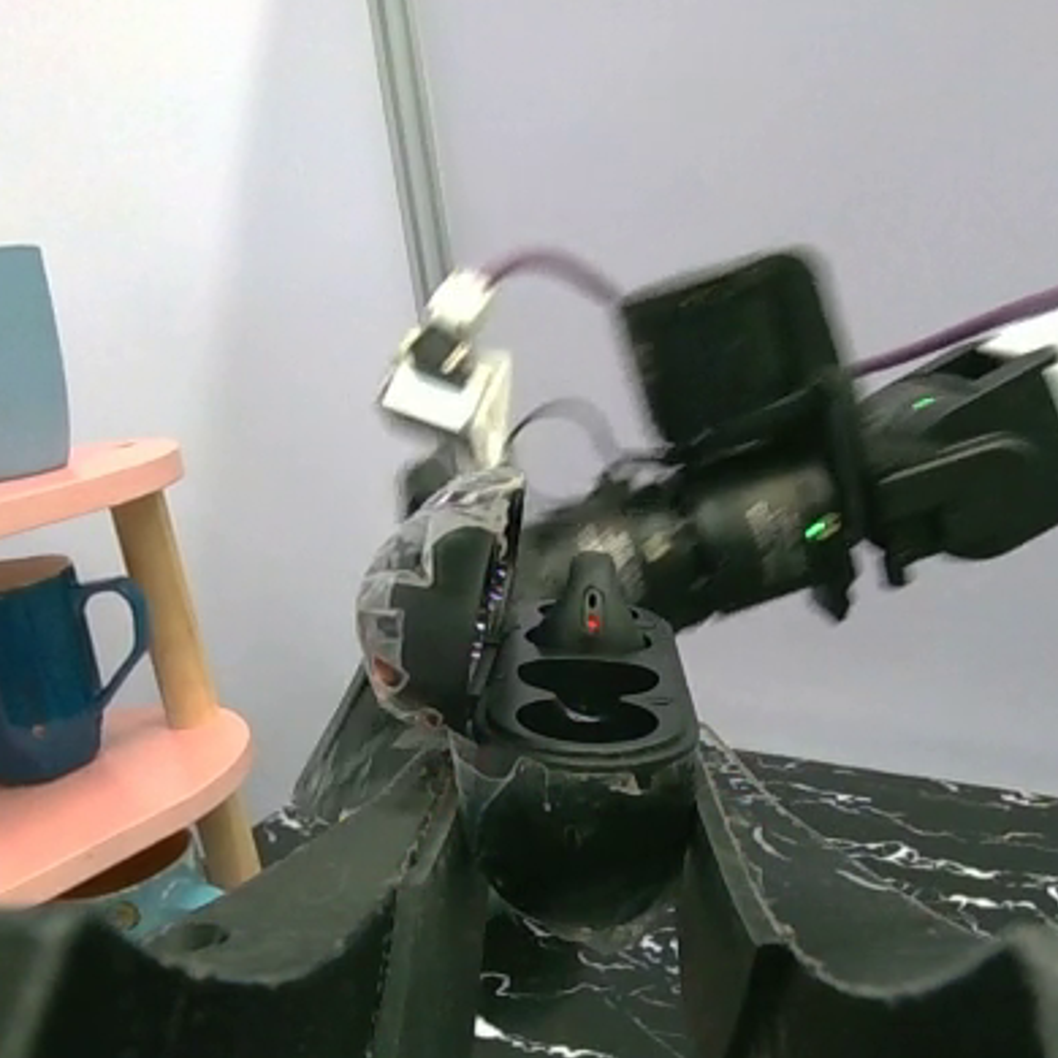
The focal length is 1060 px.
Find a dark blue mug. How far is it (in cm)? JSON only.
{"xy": [1, 628], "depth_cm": 53.3}
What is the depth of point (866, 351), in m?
0.838
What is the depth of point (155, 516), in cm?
57.6
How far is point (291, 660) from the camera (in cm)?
93.7
